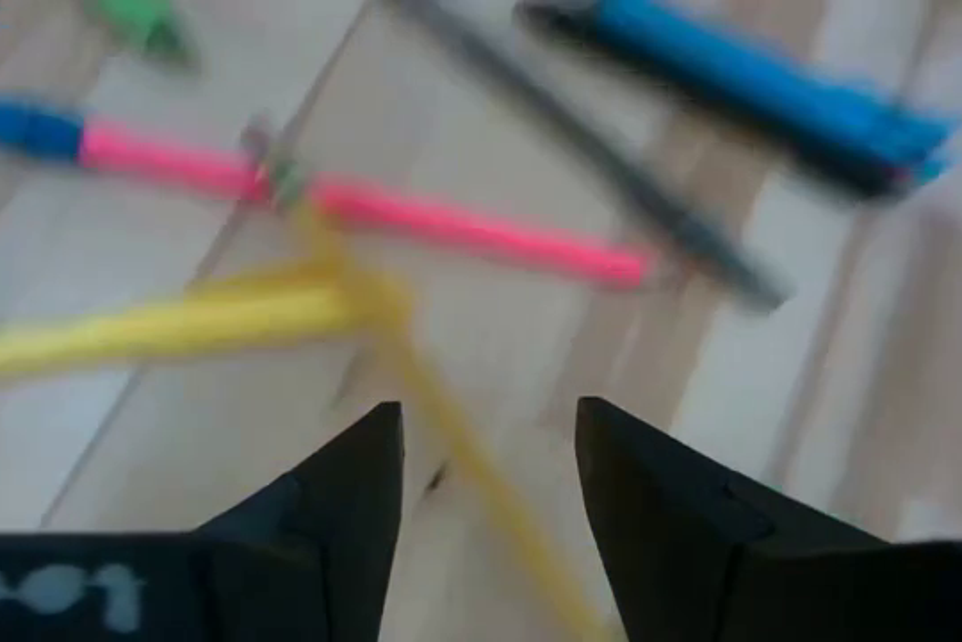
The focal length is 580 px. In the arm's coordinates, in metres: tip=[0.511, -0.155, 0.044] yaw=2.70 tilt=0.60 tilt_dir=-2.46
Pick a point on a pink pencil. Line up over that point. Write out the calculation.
Pink pencil: at (216, 172)
Going straight down, the gripper lands at: (438, 430)
Offset right in the picture ≈ -0.057 m
Offset up in the picture ≈ 0.063 m
Picture right, in the arm's axes = (cos(yaw), sin(yaw)) = (cos(2.70), sin(2.70)) = (-0.904, 0.427)
Picture up, in the arm's axes = (-sin(yaw), cos(yaw)) = (-0.427, -0.904)
Move = offset right · picture right + offset up · picture up = -0.057 · (-0.904, 0.427) + 0.063 · (-0.427, -0.904) = (0.025, -0.081) m
Target = tip + move = (0.511, -0.155) + (0.025, -0.081) = (0.536, -0.236) m
Distance to move = √(0.025² + (-0.081)²) = 0.085 m
Lined up to begin with (within 0.02 m)? 0.085 ≥ 0.02, so no
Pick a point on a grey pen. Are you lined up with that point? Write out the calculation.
Grey pen: at (699, 239)
Going straight down, the gripper lands at: (438, 430)
Offset right in the picture ≈ 0.079 m
Offset up in the picture ≈ 0.057 m
Picture right, in the arm's axes = (cos(yaw), sin(yaw)) = (cos(2.70), sin(2.70)) = (-0.904, 0.427)
Picture up, in the arm's axes = (-sin(yaw), cos(yaw)) = (-0.427, -0.904)
Move = offset right · picture right + offset up · picture up = 0.079 · (-0.904, 0.427) + 0.057 · (-0.427, -0.904) = (-0.096, -0.018) m
Target = tip + move = (0.511, -0.155) + (-0.096, -0.018) = (0.415, -0.173) m
Distance to move = √((-0.096)² + (-0.018)²) = 0.098 m
Lined up (within 0.02 m)? 0.098 ≥ 0.02, so no
